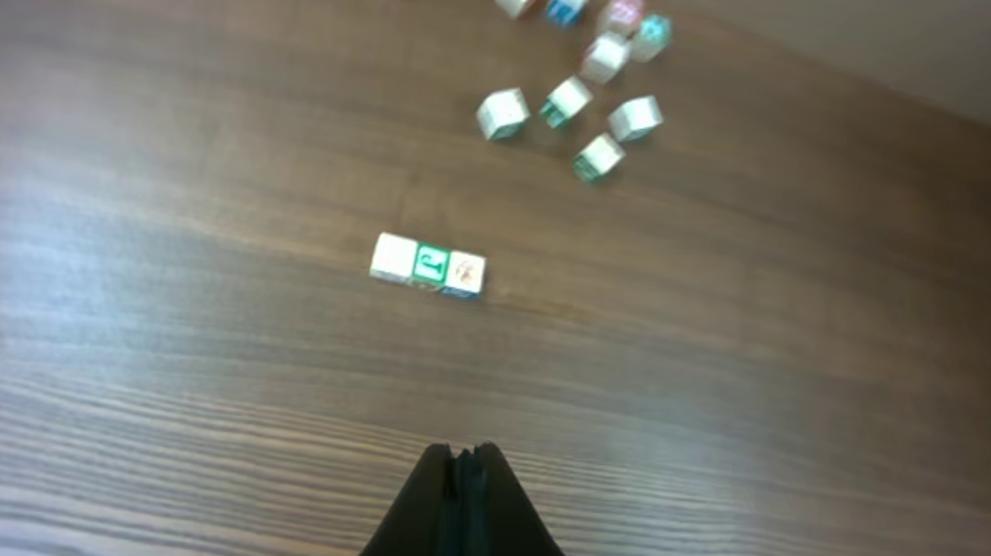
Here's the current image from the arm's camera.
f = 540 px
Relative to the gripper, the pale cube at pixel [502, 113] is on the right.
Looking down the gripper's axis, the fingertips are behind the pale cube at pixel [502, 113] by 17.3 inches.
